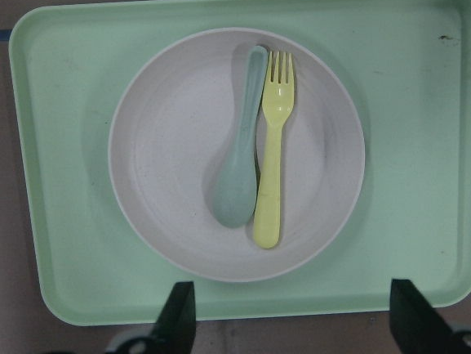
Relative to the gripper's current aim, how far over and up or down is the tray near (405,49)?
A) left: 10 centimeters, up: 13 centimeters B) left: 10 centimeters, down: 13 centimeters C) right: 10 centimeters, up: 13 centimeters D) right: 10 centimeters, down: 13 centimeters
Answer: C) right: 10 centimeters, up: 13 centimeters
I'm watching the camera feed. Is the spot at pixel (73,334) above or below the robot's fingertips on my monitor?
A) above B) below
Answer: B) below
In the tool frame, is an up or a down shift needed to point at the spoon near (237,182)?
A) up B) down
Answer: A) up
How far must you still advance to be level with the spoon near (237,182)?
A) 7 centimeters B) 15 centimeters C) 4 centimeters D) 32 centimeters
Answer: B) 15 centimeters
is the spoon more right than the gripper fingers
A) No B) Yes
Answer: A) No
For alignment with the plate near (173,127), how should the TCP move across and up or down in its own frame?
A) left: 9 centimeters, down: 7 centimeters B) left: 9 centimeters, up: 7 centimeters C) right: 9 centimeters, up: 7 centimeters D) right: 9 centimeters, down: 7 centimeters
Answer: B) left: 9 centimeters, up: 7 centimeters
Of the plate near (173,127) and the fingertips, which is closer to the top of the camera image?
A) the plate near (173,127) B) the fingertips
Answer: A) the plate near (173,127)
